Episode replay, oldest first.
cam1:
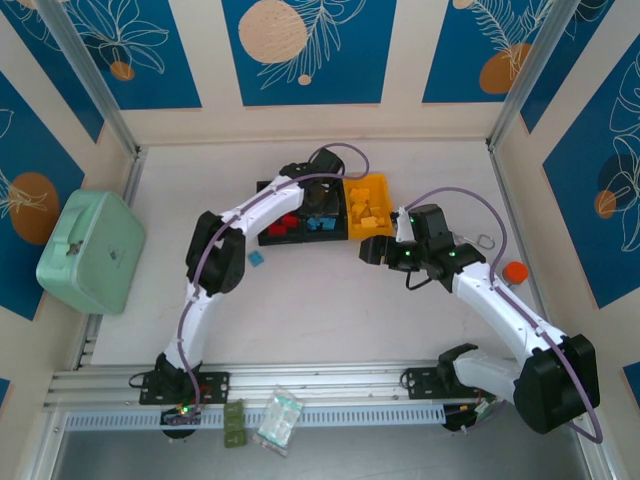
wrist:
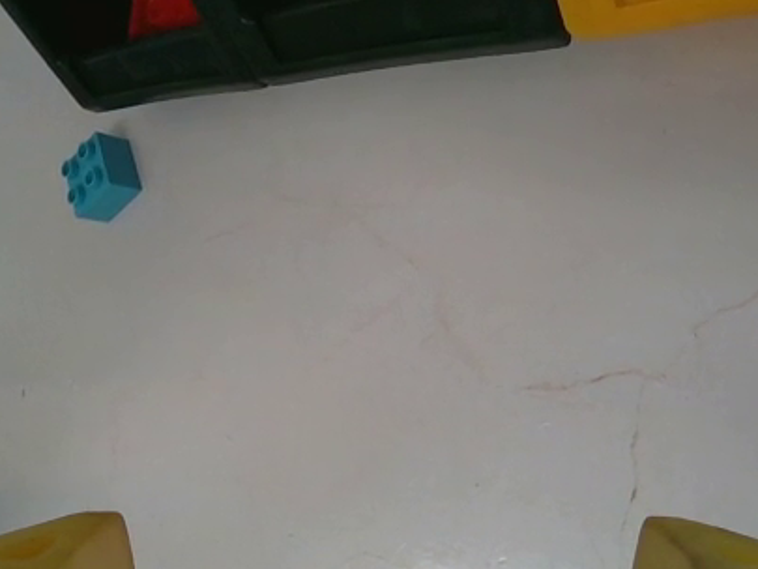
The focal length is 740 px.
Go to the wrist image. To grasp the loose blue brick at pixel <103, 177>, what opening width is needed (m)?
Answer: 0.037
